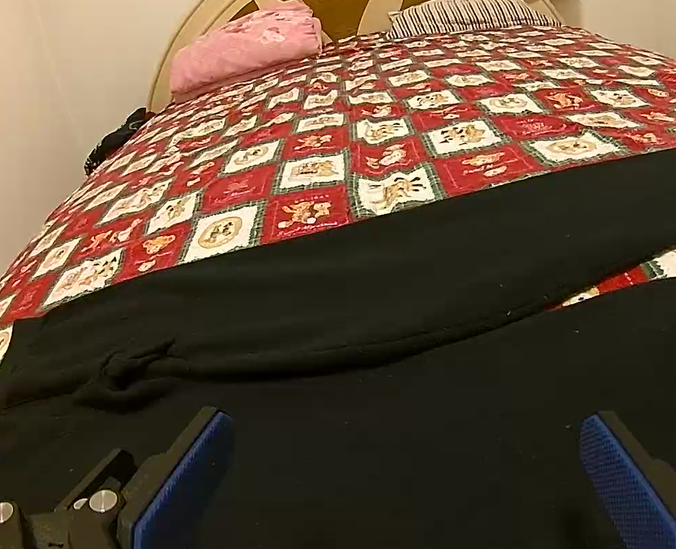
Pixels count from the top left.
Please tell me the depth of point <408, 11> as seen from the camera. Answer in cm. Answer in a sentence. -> The range from the camera to point <408, 11> is 138.1 centimetres.
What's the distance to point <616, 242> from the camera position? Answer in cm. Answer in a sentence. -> From the lens, point <616, 242> is about 21.5 centimetres away.
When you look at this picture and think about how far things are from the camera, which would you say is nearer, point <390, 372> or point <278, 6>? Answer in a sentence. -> Comparing point <390, 372> with point <278, 6>, the nearer to the camera is point <390, 372>.
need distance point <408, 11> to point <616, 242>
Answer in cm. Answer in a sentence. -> Measured in 3D, the distance from point <408, 11> to point <616, 242> is 153.0 centimetres.
